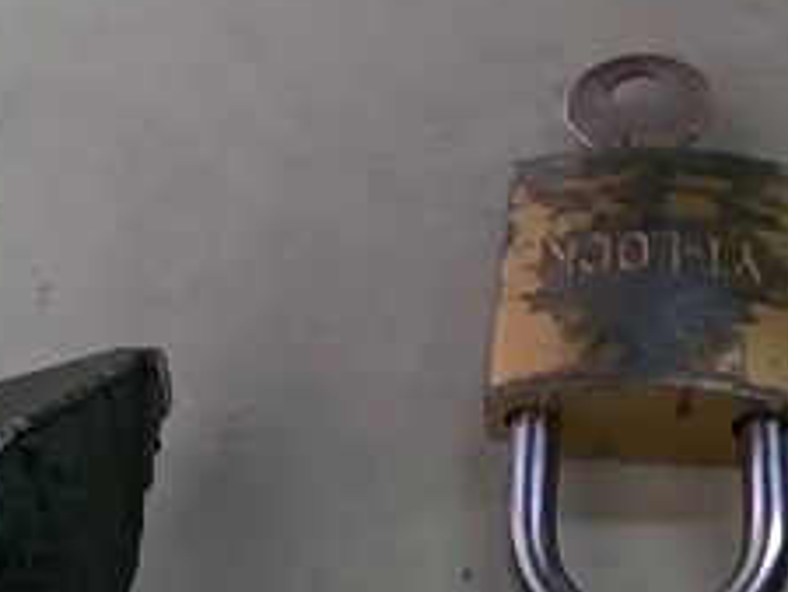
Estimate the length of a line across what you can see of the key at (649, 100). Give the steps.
True size ≈ 1.3 cm
Edges: (564, 105), (708, 97)
Size in the image = √((708 − 564)² + (105 − 97)²) = 144 px
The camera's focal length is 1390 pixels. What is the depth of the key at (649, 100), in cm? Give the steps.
Distance from the camera = focal length × true size ÷ size in the image = 1390 × 1.3 ÷ 144 = 12.5 cm
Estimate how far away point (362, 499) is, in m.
0.106
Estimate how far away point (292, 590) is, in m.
0.102
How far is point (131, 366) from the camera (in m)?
0.102
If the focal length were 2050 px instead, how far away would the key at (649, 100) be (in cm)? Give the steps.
Distance from the camera = focal length × true size ÷ size in the image = 2050 × 1.3 ÷ 144 = 18.5 cm
